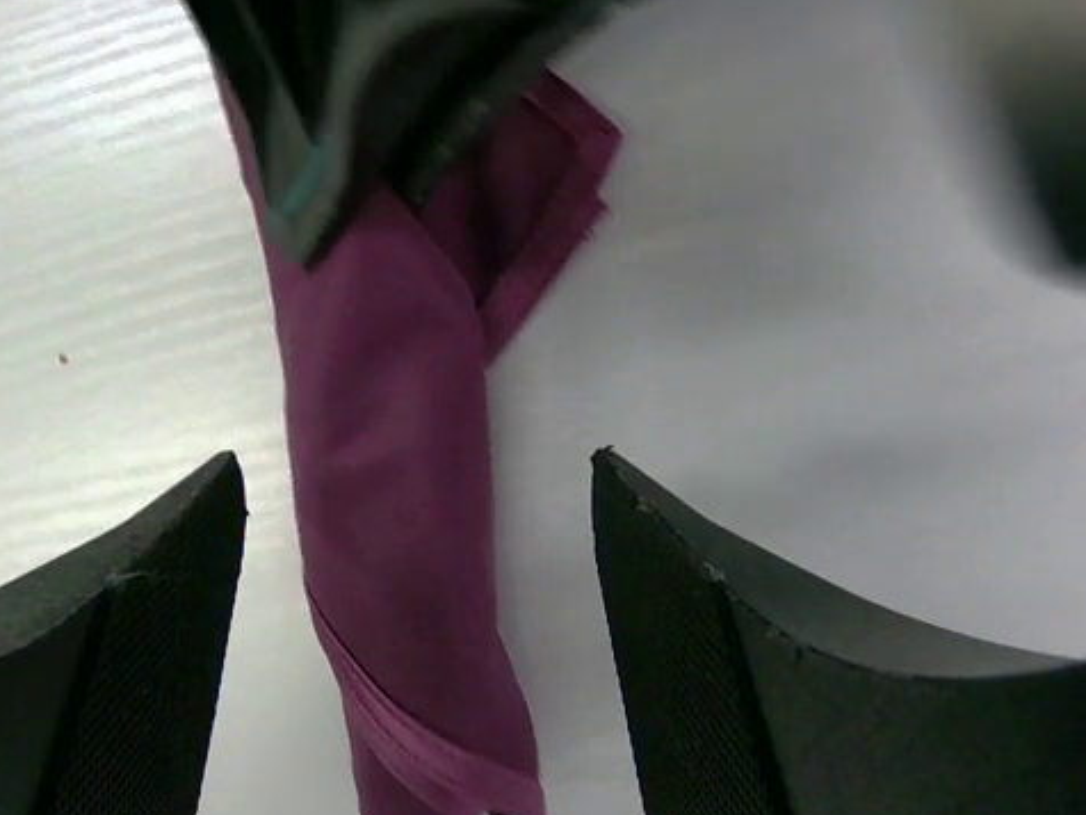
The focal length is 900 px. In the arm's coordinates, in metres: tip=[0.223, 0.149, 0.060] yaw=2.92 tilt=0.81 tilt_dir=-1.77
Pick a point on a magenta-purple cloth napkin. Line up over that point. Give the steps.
Magenta-purple cloth napkin: at (391, 332)
Spot straight below the gripper: (416, 456)
Error right in the image ≈ -0.005 m
Error up in the image ≈ 0.023 m
Image right, in the arm's axes = (cos(yaw), sin(yaw)) = (cos(2.92), sin(2.92)) = (-0.976, 0.220)
Image up, in the arm's axes = (-sin(yaw), cos(yaw)) = (-0.220, -0.976)
Move = error right * image right + error up * image up = -0.005 * (-0.976, 0.220) + 0.023 * (-0.220, -0.976) = (0.000, -0.024) m
New position = tip + move = (0.223, 0.149) + (0.000, -0.024) = (0.223, 0.125) m
Distance to move = sqrt(0.000^2 + (-0.024)^2) = 0.024 m
Lined up before the move (within 0.02 m)? 0.024 >= 0.02, so no
